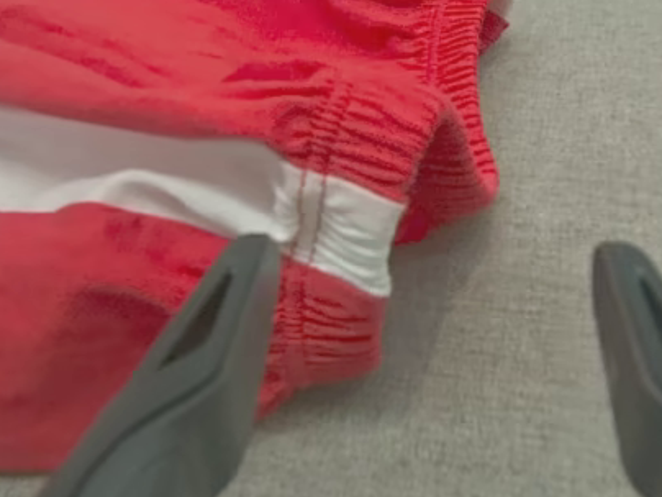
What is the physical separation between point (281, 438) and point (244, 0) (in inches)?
5.66

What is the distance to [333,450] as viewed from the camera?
0.537ft

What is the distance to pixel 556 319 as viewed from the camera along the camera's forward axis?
0.580 ft

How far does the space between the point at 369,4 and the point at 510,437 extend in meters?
0.141

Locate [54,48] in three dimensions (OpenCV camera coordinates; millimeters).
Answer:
(-65, -48, 198)

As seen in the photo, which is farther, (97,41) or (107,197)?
(97,41)

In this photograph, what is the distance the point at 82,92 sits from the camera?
15.1 cm

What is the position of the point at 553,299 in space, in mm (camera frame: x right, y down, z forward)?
(51, 12, 181)

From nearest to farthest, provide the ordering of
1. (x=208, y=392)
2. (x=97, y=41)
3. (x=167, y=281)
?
(x=208, y=392), (x=167, y=281), (x=97, y=41)

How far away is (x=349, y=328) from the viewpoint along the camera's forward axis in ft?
0.479

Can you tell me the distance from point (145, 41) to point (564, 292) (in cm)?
11.7

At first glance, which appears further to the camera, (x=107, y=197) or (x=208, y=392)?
(x=107, y=197)

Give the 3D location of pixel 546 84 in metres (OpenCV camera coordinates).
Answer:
(0.068, -0.052, 0.246)

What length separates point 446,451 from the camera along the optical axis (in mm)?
159

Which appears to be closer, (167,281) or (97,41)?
(167,281)

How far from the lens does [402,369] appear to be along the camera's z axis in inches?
6.87

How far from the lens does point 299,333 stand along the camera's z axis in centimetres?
14.7

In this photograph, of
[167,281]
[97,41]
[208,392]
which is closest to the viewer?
[208,392]

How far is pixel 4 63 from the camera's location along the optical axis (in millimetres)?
166

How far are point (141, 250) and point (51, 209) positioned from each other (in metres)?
0.024

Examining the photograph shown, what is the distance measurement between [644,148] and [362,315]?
0.379 feet

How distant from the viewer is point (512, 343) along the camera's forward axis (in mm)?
174
